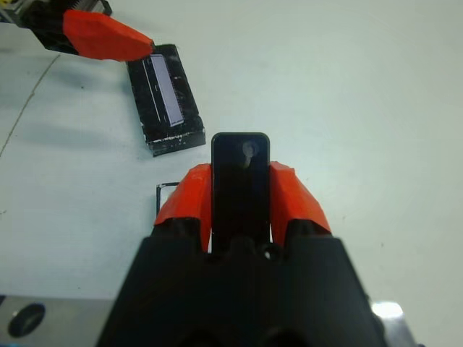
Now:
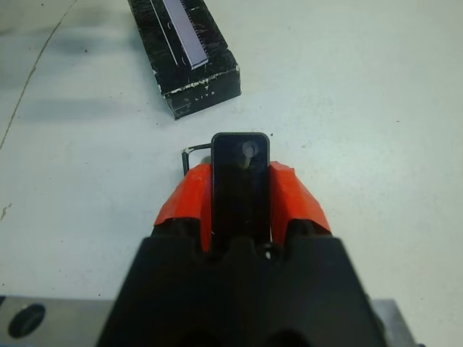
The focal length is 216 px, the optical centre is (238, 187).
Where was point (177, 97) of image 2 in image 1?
[157, 144]
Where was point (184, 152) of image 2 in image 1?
[158, 186]
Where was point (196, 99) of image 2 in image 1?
[171, 146]
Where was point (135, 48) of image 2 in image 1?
[126, 93]
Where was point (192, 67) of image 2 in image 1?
[171, 125]
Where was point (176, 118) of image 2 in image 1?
[154, 155]
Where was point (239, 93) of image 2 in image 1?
[204, 143]
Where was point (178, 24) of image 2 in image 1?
[163, 88]
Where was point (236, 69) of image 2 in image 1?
[202, 130]
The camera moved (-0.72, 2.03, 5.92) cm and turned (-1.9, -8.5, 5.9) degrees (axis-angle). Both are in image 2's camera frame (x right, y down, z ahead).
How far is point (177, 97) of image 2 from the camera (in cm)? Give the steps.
Same point in image 1: (157, 144)
Lens distortion: small
With the camera's turn undone = (157, 144) rotated by (1.9, 8.5, -5.9) degrees = (187, 145)
Parallax in y = 145 - 97 = 48 px
Pixels from centre = 145 - 187 = -42 px
Depth = (focal length * move down - pixels from centre * move ahead) / parallax = (216 * 2.03 - (-42) * 5.92) / 48 = (438.48 - (-248.64)) / 48 = 687.12 / 48 = 14.3 cm
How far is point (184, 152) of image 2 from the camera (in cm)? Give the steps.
Same point in image 1: (158, 186)
Lens distortion: small
With the camera's turn undone = (158, 186) rotated by (1.9, 8.5, -5.9) degrees = (193, 185)
Parallax in y = 185 - 152 = 33 px
Pixels from centre = 185 - 187 = -2 px
Depth = (focal length * move down - pixels from centre * move ahead) / parallax = (216 * 2.03 - (-2) * 5.92) / 33 = (438.48 - (-11.84)) / 33 = 450.32 / 33 = 13.6 cm
